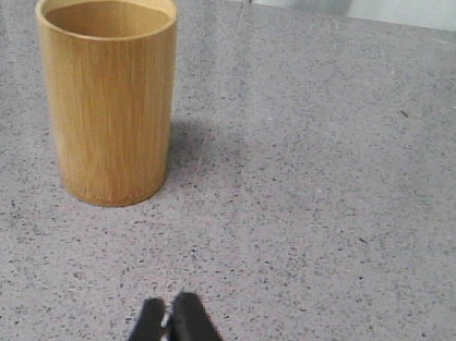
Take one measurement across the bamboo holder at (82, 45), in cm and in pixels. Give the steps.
Physical span ≈ 7.5 cm
Edge pixels: (48, 93), (171, 93)
Apparent span = 171 − 48 = 123 px
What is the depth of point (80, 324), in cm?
30.7
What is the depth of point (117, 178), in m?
0.36
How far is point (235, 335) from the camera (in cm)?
30.7
